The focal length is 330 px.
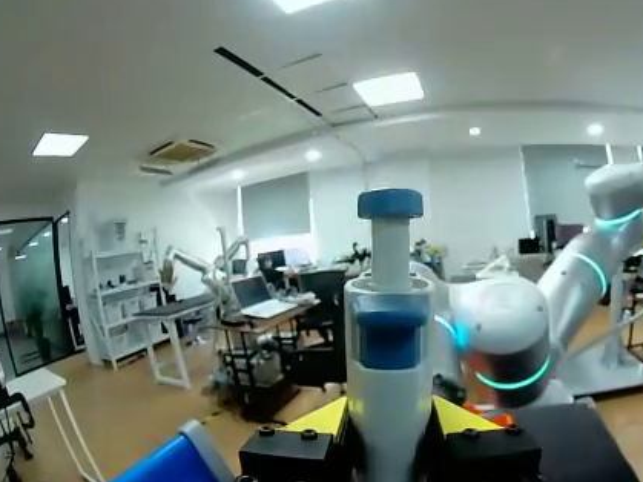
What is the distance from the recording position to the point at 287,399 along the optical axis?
7.645 ft

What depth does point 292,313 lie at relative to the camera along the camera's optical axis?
225.2cm

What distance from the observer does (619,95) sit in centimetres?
218.5

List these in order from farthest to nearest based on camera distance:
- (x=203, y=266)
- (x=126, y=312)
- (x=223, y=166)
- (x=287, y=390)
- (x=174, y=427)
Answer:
1. (x=223, y=166)
2. (x=126, y=312)
3. (x=203, y=266)
4. (x=287, y=390)
5. (x=174, y=427)

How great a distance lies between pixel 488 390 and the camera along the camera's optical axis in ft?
1.008

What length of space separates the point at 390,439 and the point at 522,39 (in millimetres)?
2757

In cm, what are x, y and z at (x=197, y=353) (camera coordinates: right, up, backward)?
(-165.2, -137.4, -381.4)

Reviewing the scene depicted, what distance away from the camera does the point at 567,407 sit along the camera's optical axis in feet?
1.646

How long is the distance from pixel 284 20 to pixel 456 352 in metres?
2.177

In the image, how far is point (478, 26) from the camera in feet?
5.766

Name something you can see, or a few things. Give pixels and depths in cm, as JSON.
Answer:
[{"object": "pipette", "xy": [387, 356], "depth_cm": 7.3}]

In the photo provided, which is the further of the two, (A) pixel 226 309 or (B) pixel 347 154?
(B) pixel 347 154

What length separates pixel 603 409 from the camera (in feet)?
4.045

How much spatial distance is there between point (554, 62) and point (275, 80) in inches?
96.09

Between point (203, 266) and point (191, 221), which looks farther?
point (191, 221)

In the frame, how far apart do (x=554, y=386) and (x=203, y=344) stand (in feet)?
13.795

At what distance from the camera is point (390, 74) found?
2634 mm

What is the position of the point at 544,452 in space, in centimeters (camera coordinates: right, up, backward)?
(38.7, -38.0, -39.3)
